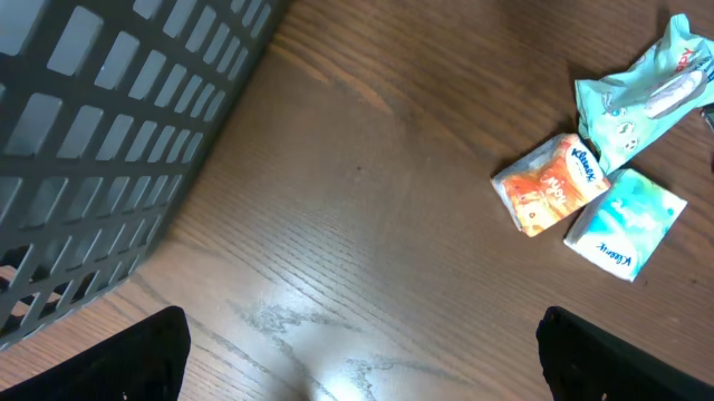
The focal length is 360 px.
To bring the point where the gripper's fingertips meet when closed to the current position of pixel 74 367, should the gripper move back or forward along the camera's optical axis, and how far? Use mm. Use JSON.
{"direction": "back", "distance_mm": 32}

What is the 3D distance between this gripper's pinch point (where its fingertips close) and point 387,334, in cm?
23.8

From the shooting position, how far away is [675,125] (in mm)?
296

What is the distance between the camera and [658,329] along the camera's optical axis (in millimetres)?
303

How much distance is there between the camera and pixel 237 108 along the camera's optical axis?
31.9 cm

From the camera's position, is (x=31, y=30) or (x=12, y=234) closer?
(x=31, y=30)

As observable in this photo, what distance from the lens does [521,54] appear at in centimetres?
30.3

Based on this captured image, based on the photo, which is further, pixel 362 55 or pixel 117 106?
pixel 362 55

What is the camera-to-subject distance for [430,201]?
311 mm

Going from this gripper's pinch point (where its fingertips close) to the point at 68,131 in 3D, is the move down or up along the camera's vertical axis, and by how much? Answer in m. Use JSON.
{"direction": "up", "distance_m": 0.063}

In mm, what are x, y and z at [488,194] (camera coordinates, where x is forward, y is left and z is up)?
(308, -109, 6)

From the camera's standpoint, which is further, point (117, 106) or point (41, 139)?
point (117, 106)

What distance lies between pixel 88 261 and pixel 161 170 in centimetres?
7.0

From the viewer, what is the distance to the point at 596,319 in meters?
0.306

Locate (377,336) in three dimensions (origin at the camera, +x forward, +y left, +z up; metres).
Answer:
(0.318, -0.016, -0.119)

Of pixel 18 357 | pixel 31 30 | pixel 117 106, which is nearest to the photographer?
pixel 31 30

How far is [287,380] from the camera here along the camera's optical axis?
1.063 ft

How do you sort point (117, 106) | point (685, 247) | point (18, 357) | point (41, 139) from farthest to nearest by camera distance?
point (18, 357)
point (685, 247)
point (117, 106)
point (41, 139)

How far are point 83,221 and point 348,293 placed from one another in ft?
0.656

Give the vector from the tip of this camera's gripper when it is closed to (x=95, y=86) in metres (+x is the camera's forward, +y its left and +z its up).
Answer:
(0.058, 0.112, 0.083)

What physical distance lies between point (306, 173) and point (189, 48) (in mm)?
139

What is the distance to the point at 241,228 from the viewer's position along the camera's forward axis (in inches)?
12.69

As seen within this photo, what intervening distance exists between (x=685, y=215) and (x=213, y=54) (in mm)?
386

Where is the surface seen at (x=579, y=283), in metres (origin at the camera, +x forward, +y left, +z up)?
(0.306, -0.187, -0.070)

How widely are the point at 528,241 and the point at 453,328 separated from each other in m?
0.098

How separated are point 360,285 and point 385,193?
0.084 meters

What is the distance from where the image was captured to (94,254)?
22.3 cm
